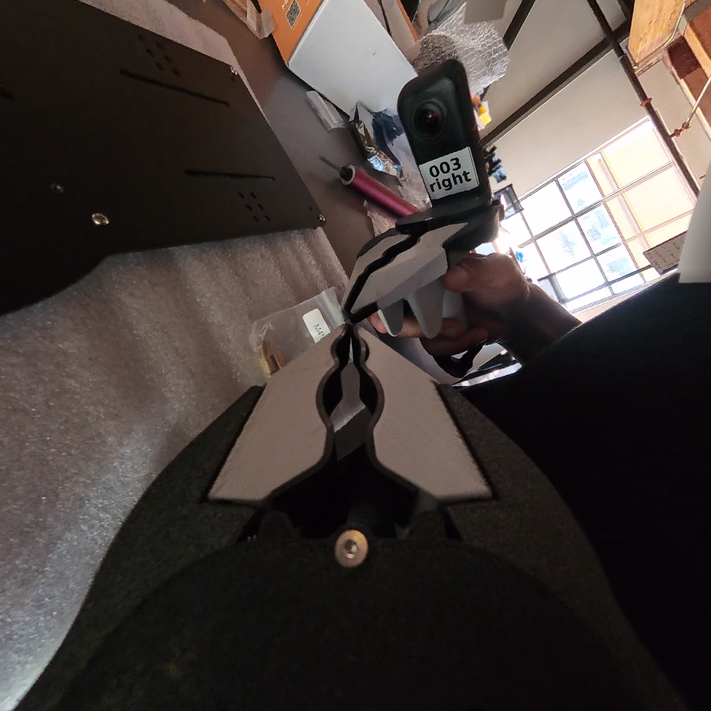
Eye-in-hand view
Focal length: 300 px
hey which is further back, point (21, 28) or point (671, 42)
Point (671, 42).
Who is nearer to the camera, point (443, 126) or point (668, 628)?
Point (668, 628).
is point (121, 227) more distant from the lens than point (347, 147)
No.
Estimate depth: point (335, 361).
10.5 cm.
